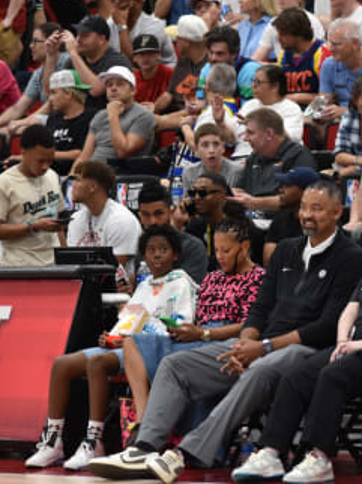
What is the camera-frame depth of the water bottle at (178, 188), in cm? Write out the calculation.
Edge pixels: (177, 166), (177, 205)
Actual size parallel to the image plane ~ 29.4 cm
Size in pixels = 205 - 166 = 39 px
Focal length ~ 2400 px
Distance from the camera = focal length * actual size / size in pixels = 2400 * 29.4 / 39 = 1809.2 cm
